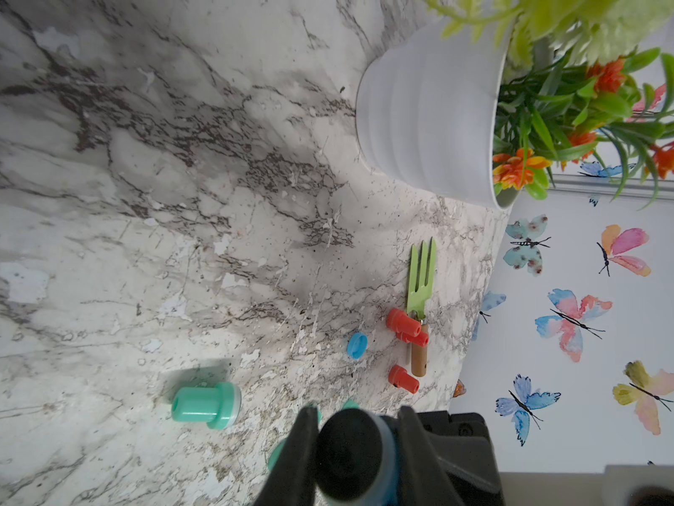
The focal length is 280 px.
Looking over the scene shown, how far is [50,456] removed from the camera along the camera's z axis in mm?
143

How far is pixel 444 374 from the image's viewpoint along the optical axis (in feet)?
1.907

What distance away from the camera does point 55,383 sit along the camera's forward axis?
0.139m

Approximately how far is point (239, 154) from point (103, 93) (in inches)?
2.50

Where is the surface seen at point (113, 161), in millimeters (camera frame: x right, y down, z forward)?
(-102, -39, 136)

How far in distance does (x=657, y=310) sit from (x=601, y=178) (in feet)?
0.929

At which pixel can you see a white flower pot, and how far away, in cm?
[427,131], 17.6 cm

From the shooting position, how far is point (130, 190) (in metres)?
0.143

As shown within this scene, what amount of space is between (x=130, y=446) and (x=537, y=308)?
78.9cm

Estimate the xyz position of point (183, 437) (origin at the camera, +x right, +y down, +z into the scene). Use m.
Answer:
(-0.102, 0.115, 0.191)

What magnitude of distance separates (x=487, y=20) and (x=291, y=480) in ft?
0.533

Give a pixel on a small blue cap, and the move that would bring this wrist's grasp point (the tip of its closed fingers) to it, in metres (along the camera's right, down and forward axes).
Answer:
(357, 345), offset (0.019, 0.043, 0.216)

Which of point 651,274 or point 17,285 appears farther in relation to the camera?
point 651,274

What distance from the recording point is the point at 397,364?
0.402m

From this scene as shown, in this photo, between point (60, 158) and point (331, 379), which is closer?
point (60, 158)

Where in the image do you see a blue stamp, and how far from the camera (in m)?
(349,451), 0.078 m

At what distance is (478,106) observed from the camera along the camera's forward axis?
0.148 meters

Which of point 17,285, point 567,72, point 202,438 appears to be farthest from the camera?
point 202,438

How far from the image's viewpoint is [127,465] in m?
0.170

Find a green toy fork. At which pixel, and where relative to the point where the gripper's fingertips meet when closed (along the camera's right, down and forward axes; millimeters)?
(422, 281), offset (117, -15, 299)

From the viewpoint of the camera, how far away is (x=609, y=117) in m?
0.154
